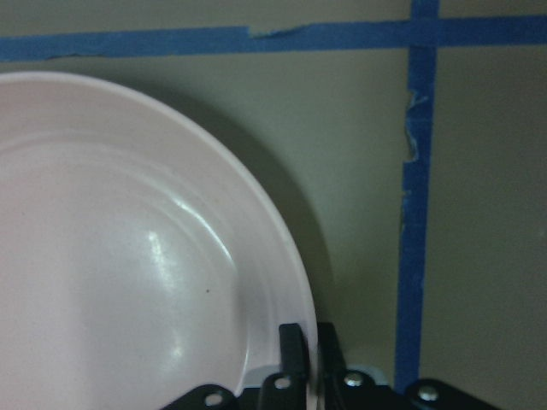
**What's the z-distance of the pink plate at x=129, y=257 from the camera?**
6.6 inches

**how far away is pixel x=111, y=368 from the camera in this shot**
7.0 inches

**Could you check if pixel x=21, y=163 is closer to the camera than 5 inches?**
nope

